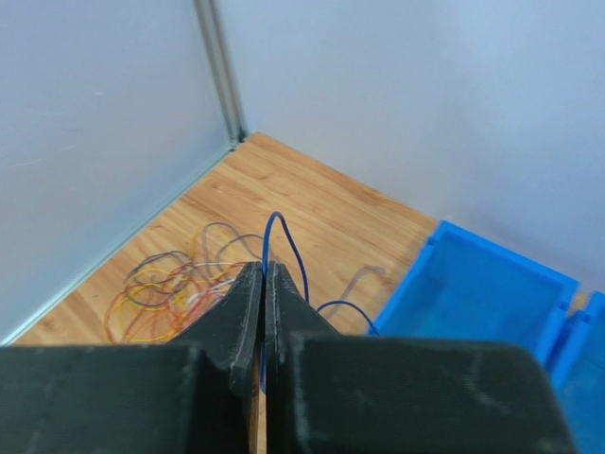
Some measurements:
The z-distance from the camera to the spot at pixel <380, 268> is 60.6 cm.
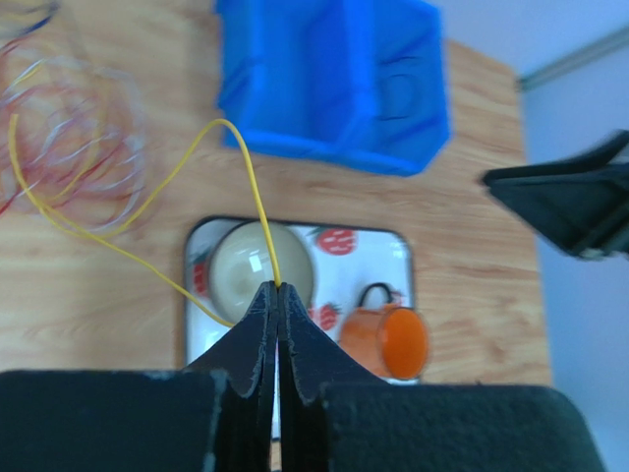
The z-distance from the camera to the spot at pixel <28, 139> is 40.8 cm.
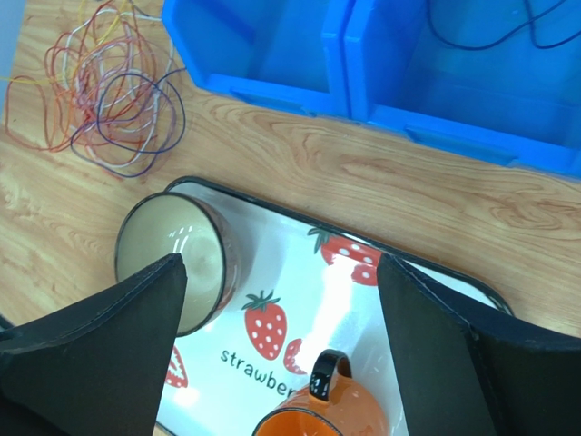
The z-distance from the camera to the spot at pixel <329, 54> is 24.9 cm.
